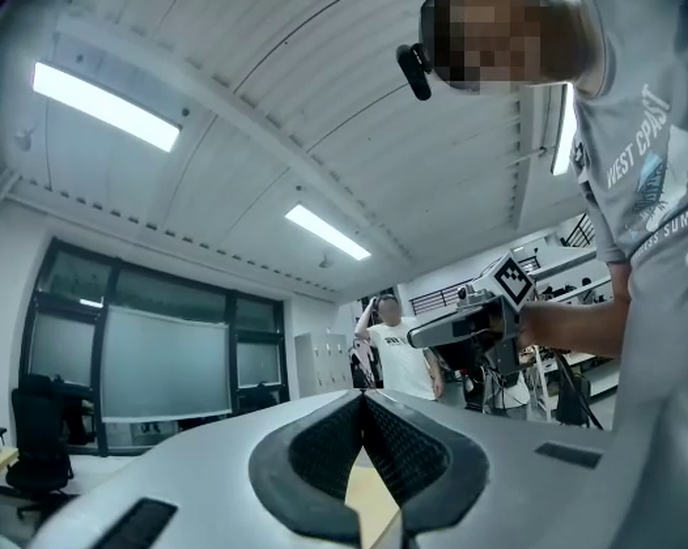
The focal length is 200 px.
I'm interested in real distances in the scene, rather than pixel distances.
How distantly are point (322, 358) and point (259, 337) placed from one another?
1094 mm

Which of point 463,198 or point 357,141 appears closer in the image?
point 357,141

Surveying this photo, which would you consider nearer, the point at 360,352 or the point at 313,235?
the point at 313,235

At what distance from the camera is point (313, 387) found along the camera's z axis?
2.658 metres

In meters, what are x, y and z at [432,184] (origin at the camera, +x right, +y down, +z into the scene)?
(0.978, -1.035, 2.042)

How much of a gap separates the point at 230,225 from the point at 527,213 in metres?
4.412

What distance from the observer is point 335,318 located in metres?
4.335

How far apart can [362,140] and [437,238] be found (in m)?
2.102

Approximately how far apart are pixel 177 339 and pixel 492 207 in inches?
184.64

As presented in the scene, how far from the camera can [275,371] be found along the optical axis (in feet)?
9.962

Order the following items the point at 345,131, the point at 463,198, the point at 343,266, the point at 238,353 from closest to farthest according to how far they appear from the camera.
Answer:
1. the point at 345,131
2. the point at 463,198
3. the point at 238,353
4. the point at 343,266

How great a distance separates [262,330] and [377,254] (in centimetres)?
237.3

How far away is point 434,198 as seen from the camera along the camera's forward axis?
222.7 centimetres

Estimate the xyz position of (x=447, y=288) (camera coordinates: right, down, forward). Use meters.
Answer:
(2.826, 0.342, 4.968)

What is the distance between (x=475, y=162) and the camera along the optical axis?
5.707ft

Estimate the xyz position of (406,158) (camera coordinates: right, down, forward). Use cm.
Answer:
(57.6, -112.7, 173.3)

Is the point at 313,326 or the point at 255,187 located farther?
the point at 313,326

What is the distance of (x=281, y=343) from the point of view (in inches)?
130.46

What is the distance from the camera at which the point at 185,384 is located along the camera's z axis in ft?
6.396

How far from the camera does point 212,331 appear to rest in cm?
255.2

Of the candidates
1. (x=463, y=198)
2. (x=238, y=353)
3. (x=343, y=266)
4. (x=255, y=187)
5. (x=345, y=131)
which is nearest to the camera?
(x=345, y=131)

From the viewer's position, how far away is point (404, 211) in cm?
241.5

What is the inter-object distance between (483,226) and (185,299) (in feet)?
15.471
